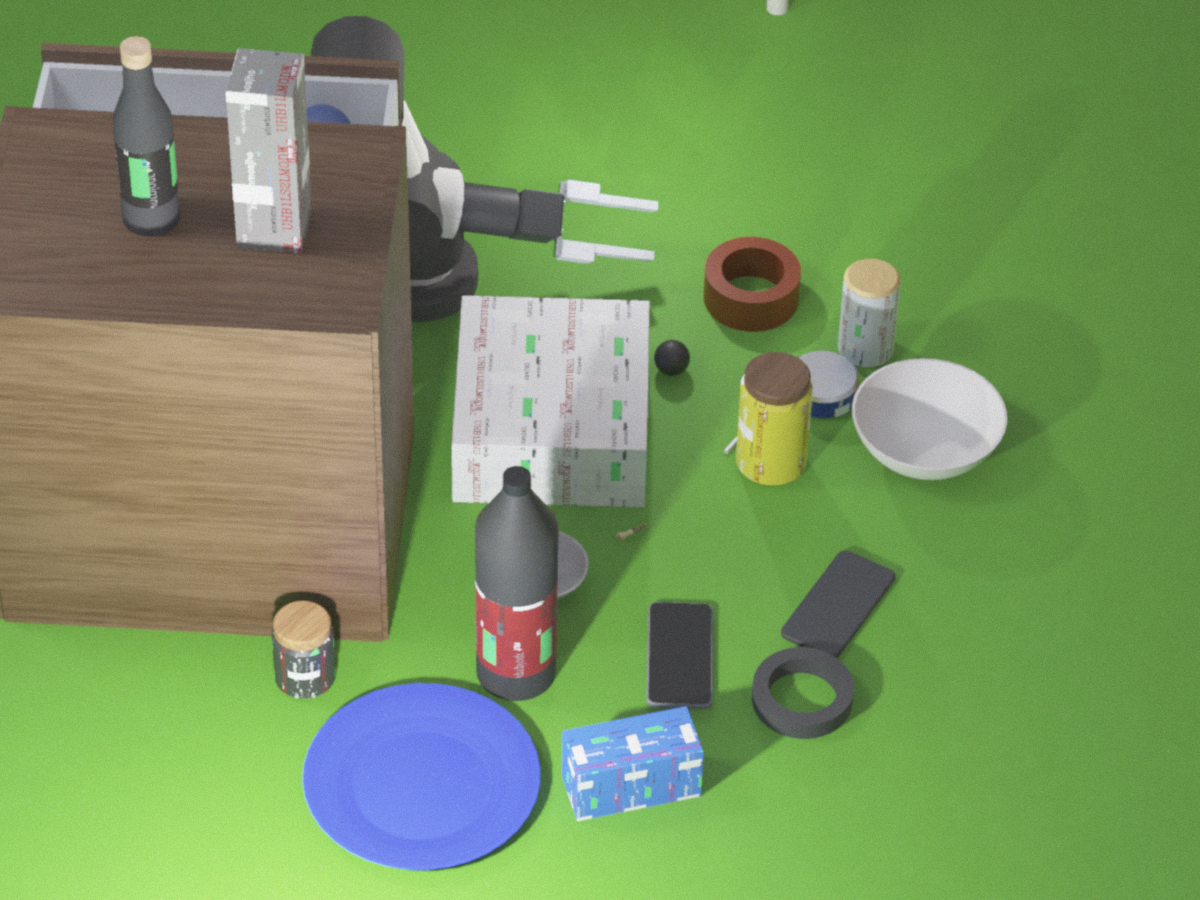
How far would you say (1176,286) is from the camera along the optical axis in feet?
14.800

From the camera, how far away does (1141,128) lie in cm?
470.9

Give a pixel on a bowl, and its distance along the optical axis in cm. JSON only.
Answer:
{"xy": [929, 418], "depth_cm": 434.2}

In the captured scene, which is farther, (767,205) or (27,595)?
(767,205)

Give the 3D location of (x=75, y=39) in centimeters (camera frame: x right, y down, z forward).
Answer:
(-67.5, -52.8, 479.0)

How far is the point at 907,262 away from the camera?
4.532 m

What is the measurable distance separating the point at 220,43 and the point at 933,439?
3.665 feet

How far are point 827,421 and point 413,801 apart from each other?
2.413 ft

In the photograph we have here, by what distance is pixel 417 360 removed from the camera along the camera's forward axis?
14.437ft

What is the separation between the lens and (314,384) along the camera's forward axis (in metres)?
3.809

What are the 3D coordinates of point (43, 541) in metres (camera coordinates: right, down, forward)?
(-0.599, 0.099, 4.008)

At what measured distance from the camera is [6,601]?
408.4 cm

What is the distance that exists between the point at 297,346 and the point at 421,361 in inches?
25.03

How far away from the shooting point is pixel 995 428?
4.286m

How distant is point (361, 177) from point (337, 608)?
484 millimetres

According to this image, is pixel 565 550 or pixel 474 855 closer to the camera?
pixel 474 855

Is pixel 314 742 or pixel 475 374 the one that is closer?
pixel 314 742

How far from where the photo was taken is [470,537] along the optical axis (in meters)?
4.208
